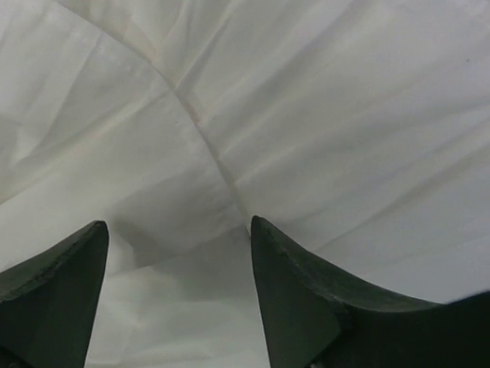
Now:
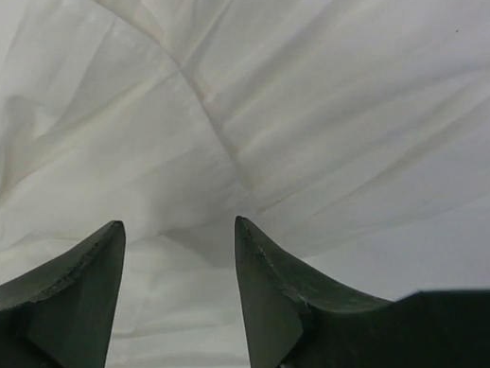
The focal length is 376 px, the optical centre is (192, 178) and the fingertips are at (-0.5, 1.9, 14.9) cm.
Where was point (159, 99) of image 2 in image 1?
[150, 120]
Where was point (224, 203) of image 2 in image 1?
[219, 228]
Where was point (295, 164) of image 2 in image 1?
[296, 193]
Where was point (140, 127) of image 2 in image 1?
[129, 148]
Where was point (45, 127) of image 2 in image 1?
[28, 148]
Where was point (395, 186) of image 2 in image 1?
[403, 221]
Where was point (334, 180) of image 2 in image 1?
[337, 212]
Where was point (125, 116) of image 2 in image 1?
[113, 137]
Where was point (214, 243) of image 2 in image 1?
[204, 275]
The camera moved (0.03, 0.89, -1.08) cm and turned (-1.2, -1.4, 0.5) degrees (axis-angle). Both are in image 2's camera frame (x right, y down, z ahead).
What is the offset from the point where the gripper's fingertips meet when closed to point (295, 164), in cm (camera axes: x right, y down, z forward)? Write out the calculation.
In image 1: (296, 193)
Lens distortion: small
Without the rotation = (296, 193) rotated by (1.2, 1.4, -0.5) degrees = (306, 184)
Disparity in y = 184 - 164 = 20 px
Pixels from centre = 184 - 178 = 6 px
Depth = (focal length * move down - pixels from centre * move ahead) / disparity = (376 * 0.89 - 6 * (-1.08)) / 20 = (334.64 - (-6.48)) / 20 = 341.12 / 20 = 17.1 cm
Right of the camera = (x - centre x) * depth / focal length = (295 - 192) * 17.1 / 376 = 4.7 cm
Down from the camera = (y - centre y) * depth / focal length = (164 - 178) * 17.1 / 376 = -0.6 cm
Offset = (right, down, depth) - fingertips = (4.7, -0.6, 17.1) - (-0.5, 1.9, 14.9) = (5.2, -2.5, 2.2) cm
Would the fingertips close on that exact spot? no
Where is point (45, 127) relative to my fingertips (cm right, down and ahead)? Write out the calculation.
In image 1: (28, 148)
Lens distortion: small
Without the rotation = (28, 148) rotated by (1.2, 1.4, -0.5) degrees = (38, 142)
Disparity in y = 142 - 127 = 15 px
Pixels from centre = 142 - 178 = -36 px
Depth = (focal length * move down - pixels from centre * move ahead) / disparity = (376 * 0.89 - (-36) * (-1.08)) / 15 = (334.64 - 38.88) / 15 = 295.76 / 15 = 19.7 cm
Right of the camera = (x - centre x) * depth / focal length = (45 - 192) * 19.7 / 376 = -7.7 cm
Down from the camera = (y - centre y) * depth / focal length = (127 - 178) * 19.7 / 376 = -2.7 cm
Offset = (right, down, depth) - fingertips = (-7.7, -2.7, 19.7) - (-0.5, 1.9, 14.9) = (-7.2, -4.6, 4.8) cm
Would the fingertips close on that exact spot? no
